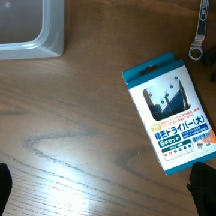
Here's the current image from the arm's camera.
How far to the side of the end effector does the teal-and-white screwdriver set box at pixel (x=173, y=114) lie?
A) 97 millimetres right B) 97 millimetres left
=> A
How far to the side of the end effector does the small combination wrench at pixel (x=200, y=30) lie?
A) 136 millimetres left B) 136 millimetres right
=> B
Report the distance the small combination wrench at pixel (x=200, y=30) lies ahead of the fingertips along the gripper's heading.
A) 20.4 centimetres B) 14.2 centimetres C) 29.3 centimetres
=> A
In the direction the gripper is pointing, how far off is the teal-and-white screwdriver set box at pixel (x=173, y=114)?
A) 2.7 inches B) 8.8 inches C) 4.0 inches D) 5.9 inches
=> D
